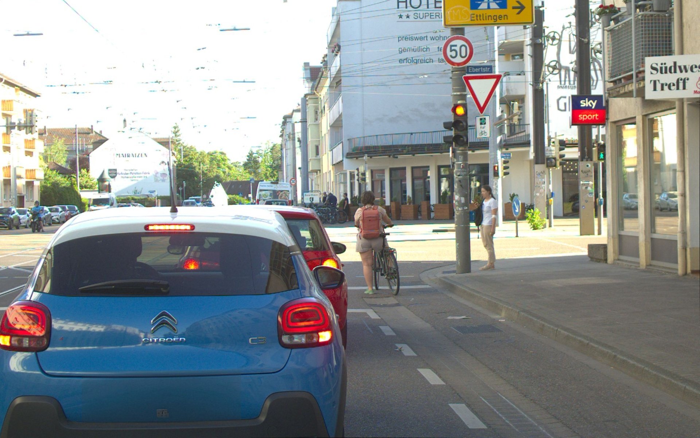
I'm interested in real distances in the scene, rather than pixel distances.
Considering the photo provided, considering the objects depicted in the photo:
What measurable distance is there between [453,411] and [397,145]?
64993 mm

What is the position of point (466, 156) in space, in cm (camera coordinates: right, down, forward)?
(661, -319, 6949)

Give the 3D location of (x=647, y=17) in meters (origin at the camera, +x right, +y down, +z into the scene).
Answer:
(4.60, -3.00, 19.18)

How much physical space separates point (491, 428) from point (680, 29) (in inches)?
478

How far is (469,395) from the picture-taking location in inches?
392

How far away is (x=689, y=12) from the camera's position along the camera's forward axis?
18824 millimetres

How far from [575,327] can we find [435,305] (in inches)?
197

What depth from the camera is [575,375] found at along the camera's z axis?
35.0 feet

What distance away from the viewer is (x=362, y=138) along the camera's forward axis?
74.0m

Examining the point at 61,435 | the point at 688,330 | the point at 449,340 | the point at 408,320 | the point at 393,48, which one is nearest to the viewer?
the point at 61,435

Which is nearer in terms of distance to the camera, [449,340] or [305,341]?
[305,341]

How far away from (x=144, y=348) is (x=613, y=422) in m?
4.08

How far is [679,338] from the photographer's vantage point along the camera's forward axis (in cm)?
1199

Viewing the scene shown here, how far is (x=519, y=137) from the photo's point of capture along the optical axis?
71964 mm

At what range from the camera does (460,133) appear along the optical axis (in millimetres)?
74246

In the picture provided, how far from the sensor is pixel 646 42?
19.1 m

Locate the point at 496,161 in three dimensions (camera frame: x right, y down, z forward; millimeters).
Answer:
(8134, -2892, 68209)

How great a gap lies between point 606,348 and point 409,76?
63.2m

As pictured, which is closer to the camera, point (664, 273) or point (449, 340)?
point (449, 340)

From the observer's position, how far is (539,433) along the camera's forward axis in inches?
331

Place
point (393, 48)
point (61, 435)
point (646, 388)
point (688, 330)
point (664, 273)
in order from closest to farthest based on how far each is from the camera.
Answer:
point (61, 435), point (646, 388), point (688, 330), point (664, 273), point (393, 48)

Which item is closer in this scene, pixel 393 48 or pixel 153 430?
pixel 153 430

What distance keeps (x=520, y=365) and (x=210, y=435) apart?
20.4 ft
